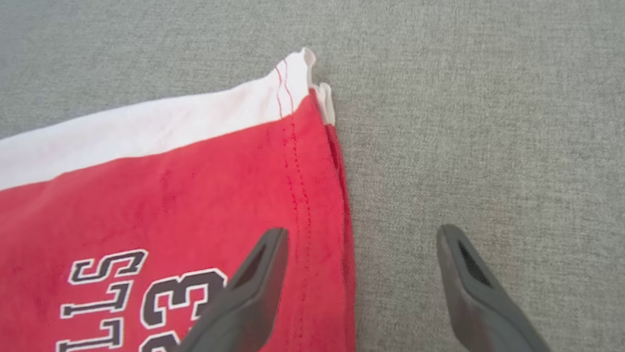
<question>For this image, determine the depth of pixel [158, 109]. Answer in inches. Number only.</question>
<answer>7</answer>
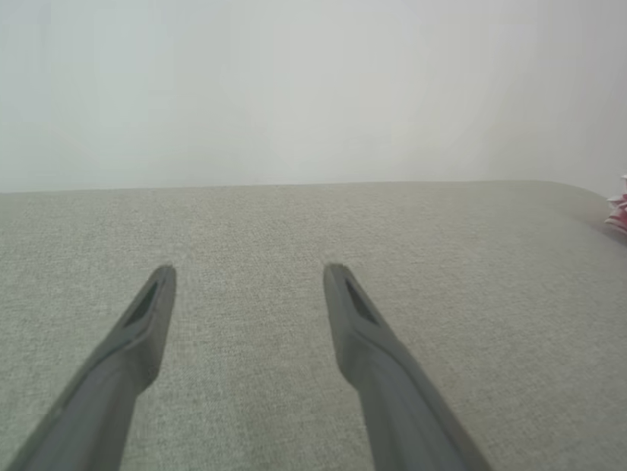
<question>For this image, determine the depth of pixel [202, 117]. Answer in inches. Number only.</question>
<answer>19</answer>
